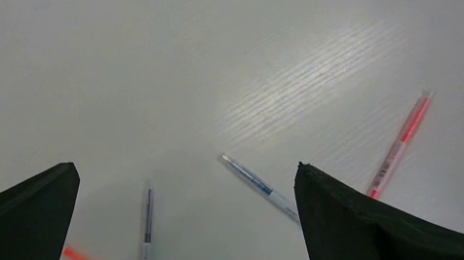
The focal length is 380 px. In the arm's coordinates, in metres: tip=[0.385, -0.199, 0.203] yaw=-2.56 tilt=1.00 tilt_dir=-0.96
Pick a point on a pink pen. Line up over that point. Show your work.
Pink pen: pixel (411, 126)
Spot straight below the gripper: (202, 173)
Gap right in the picture: about 0.183 m
Gap up in the picture: about 0.039 m
Picture right, in the arm's axes = (cos(yaw), sin(yaw)) = (cos(-2.56), sin(-2.56)) = (-0.836, -0.549)
Picture up, in the arm's axes = (-sin(yaw), cos(yaw)) = (0.549, -0.836)
Move = gap right * picture right + gap up * picture up = 0.183 * (-0.836, -0.549) + 0.039 * (0.549, -0.836) = (-0.132, -0.133) m
Goal = tip + move = (0.385, -0.199) + (-0.132, -0.133) = (0.253, -0.332) m
Distance to move = sqrt((-0.132)^2 + (-0.133)^2) = 0.187 m
Lined up already (within 0.02 m)? 0.187 >= 0.02, so no
